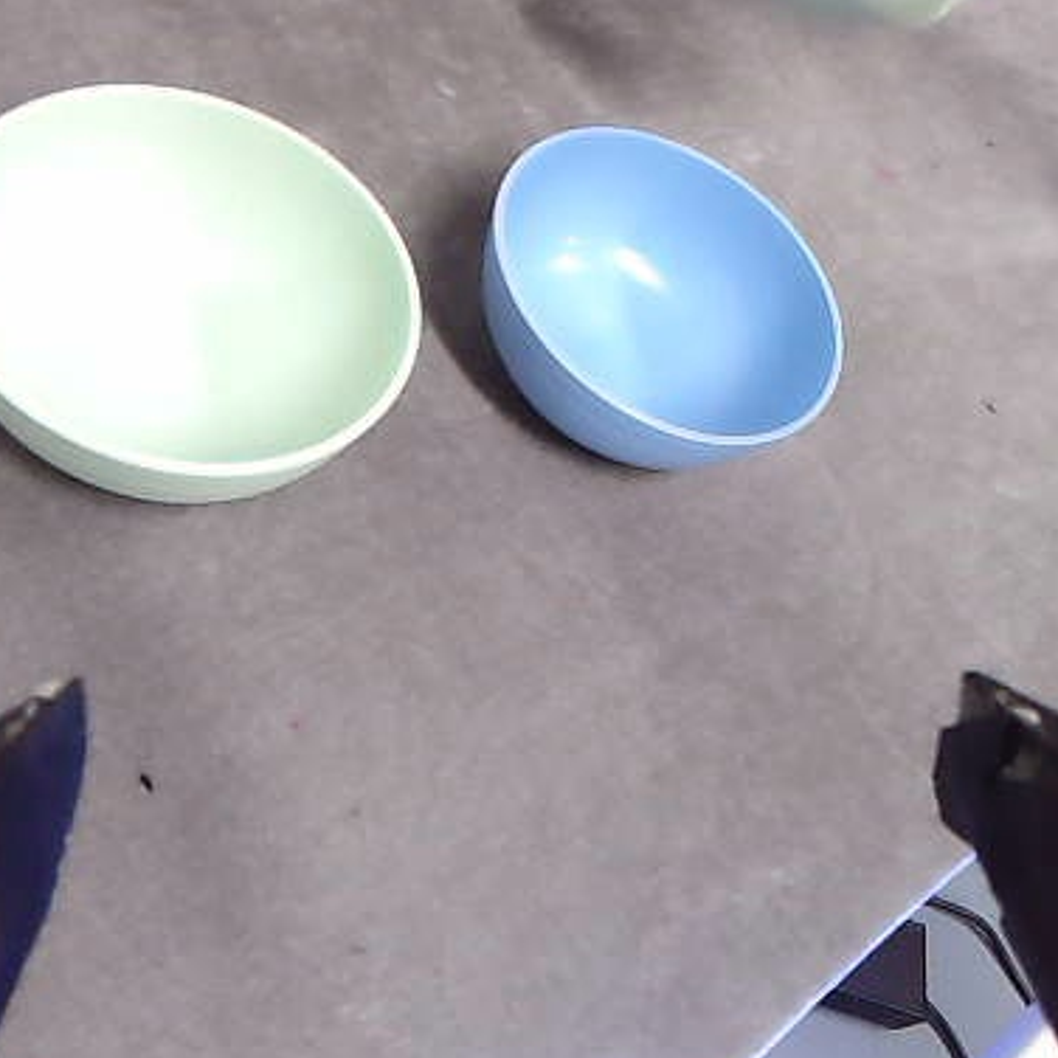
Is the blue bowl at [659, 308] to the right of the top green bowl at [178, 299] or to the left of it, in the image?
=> right
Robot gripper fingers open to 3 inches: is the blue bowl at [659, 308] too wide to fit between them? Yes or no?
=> yes
